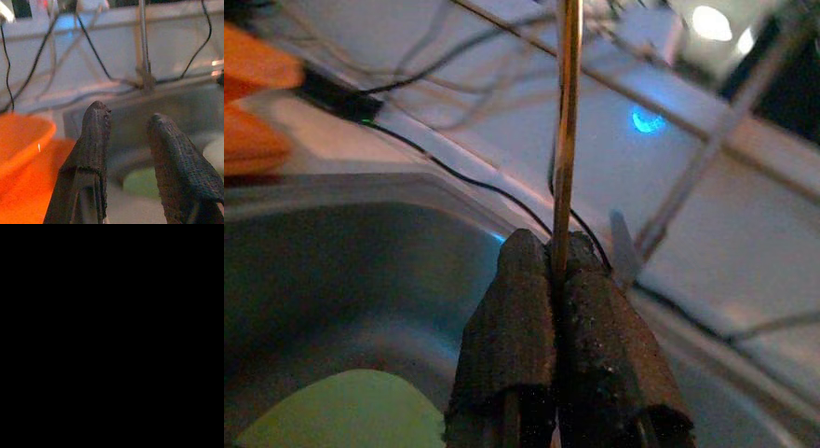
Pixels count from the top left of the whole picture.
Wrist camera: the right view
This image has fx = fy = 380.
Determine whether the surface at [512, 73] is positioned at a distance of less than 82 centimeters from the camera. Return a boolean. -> true
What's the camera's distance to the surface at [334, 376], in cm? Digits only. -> 33.3
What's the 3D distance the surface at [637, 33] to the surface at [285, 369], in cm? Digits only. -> 47.9
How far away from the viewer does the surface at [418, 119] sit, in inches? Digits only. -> 21.1
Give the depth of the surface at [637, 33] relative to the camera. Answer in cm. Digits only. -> 41.2
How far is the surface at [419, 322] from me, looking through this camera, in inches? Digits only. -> 16.7
